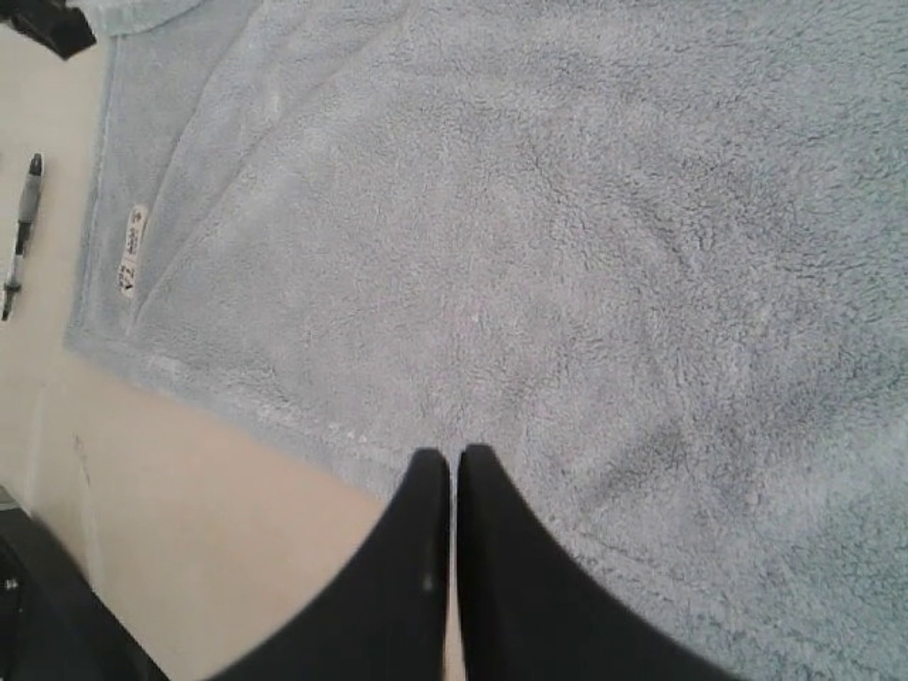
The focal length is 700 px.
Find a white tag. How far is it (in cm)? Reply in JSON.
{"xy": [139, 213], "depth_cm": 42.8}
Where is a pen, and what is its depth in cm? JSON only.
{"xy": [30, 199], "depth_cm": 54.2}
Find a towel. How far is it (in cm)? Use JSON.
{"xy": [588, 237], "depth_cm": 23.2}
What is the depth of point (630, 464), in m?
0.213
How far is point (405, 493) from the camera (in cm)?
9.8
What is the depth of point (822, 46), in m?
0.194
